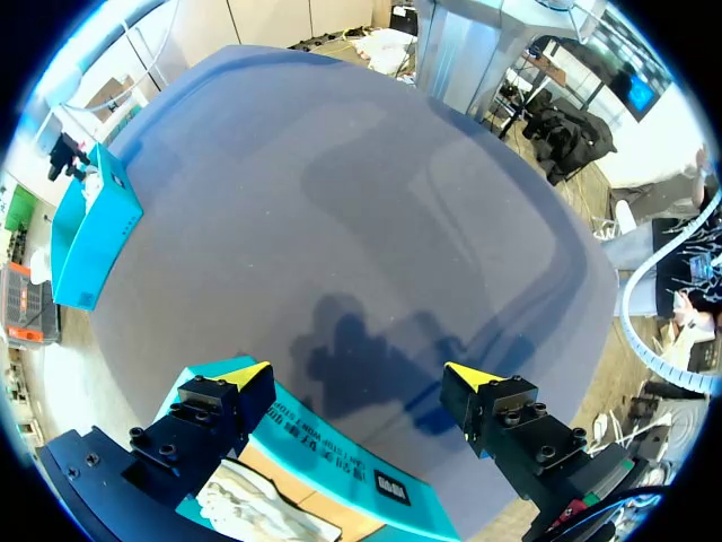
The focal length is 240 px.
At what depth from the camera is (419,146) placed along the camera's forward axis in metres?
0.39

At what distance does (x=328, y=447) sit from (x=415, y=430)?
135 mm

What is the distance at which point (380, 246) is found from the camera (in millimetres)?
343

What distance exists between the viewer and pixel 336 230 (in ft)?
1.14

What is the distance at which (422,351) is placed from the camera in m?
0.31

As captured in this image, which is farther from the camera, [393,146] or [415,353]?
[393,146]

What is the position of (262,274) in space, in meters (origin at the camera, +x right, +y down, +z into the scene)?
(-0.142, -0.001, 0.330)

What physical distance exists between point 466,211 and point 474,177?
0.08 meters

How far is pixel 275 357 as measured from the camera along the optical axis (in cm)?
30.5

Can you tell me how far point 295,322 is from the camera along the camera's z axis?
0.32 m

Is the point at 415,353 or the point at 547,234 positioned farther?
the point at 547,234

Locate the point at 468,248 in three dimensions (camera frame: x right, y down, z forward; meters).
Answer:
(0.172, -0.042, 0.346)

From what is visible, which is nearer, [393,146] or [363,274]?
[363,274]

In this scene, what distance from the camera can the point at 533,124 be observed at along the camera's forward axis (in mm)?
1282

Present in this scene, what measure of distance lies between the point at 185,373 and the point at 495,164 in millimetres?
580

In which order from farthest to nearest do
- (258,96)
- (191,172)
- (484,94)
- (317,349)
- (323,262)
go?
(484,94), (258,96), (191,172), (323,262), (317,349)

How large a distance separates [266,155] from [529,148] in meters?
2.02

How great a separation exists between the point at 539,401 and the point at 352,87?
0.76 m

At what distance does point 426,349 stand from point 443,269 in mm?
119

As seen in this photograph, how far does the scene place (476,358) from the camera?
310 mm

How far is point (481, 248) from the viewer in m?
0.35

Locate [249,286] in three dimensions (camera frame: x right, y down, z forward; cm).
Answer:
(-16.1, 1.5, 32.6)

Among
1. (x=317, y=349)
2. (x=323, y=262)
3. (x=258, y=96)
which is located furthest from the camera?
(x=258, y=96)
